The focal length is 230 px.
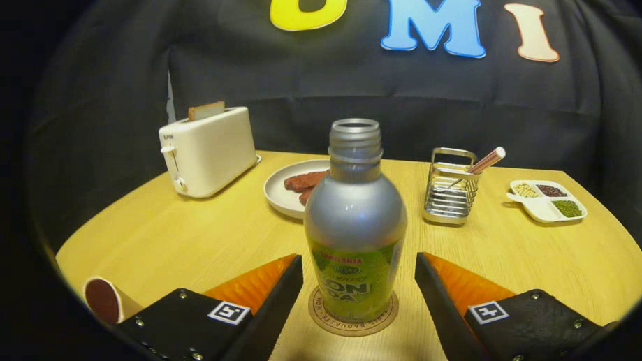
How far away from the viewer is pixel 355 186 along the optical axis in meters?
0.112

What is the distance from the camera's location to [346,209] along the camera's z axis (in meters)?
0.108

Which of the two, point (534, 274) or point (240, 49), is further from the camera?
point (240, 49)

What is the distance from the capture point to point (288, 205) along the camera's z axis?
0.378 metres

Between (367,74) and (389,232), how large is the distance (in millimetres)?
608

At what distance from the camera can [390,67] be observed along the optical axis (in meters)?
0.547

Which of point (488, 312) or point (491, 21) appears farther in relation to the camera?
point (491, 21)

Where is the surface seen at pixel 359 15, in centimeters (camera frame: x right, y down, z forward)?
(8.4, -56.1, 49.9)

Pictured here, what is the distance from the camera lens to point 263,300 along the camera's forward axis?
9.4 centimetres

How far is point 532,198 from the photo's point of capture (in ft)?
0.910

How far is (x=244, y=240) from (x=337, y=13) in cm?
72.0

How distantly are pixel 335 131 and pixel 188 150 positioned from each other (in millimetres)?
385

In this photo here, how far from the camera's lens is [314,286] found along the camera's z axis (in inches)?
8.86

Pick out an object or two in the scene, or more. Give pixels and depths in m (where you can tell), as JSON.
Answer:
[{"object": "white toaster", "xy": [209, 149], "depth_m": 0.420}, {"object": "wire holder", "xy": [449, 193]}, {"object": "silver bottle", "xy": [355, 222], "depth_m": 0.106}, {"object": "paper cup", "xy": [104, 299]}, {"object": "round cork coaster", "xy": [354, 329], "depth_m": 0.163}, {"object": "wooden table", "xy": [190, 237], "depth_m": 0.329}]

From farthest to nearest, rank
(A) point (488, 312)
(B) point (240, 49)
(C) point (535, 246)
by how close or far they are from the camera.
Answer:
(B) point (240, 49)
(C) point (535, 246)
(A) point (488, 312)

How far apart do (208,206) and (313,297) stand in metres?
0.304

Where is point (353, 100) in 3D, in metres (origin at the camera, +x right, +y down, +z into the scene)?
(0.089, -0.265, 0.623)

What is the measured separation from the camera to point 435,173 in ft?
0.919
